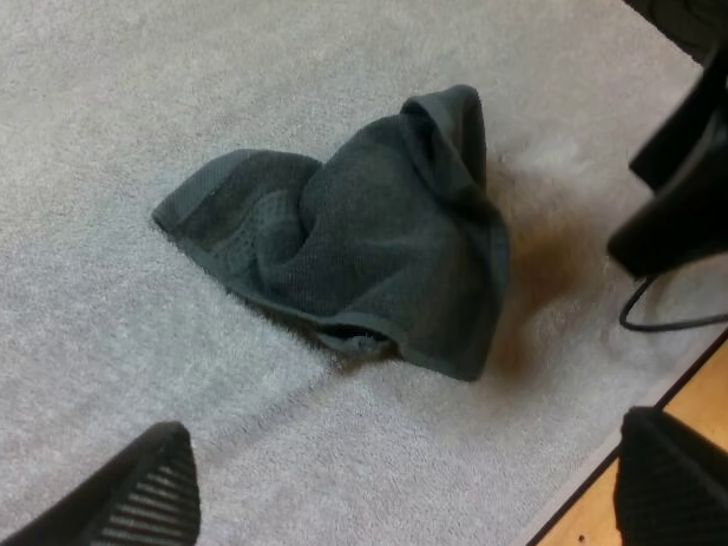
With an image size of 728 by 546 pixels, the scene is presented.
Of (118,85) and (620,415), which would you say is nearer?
(620,415)

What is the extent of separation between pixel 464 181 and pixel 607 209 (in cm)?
14.6

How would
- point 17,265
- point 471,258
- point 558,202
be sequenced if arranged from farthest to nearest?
point 558,202, point 471,258, point 17,265

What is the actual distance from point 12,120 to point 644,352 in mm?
437

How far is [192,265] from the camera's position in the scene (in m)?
0.439

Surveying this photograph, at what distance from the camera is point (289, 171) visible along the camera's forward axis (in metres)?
0.489

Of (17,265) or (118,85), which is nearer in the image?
(17,265)

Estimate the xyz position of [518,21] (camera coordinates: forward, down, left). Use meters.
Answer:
(0.624, -0.216, -0.133)

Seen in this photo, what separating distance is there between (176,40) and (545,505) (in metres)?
0.404

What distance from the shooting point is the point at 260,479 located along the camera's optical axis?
0.383m

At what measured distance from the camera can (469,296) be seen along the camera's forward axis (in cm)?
45.7

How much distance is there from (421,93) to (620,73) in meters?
0.189

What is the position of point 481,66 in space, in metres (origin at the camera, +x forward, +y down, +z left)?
(0.585, -0.167, -0.095)

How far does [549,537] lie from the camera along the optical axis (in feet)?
1.306

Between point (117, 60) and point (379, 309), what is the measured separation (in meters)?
0.258

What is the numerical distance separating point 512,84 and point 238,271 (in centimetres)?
28.4

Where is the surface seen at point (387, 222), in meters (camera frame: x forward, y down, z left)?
(0.460, -0.033, -0.015)

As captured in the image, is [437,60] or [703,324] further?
[437,60]

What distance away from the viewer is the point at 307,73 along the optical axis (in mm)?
541

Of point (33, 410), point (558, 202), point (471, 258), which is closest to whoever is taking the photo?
point (33, 410)

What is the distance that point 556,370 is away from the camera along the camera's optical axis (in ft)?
1.496

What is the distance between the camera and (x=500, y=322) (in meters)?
0.465

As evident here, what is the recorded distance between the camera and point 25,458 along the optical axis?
36.5 centimetres
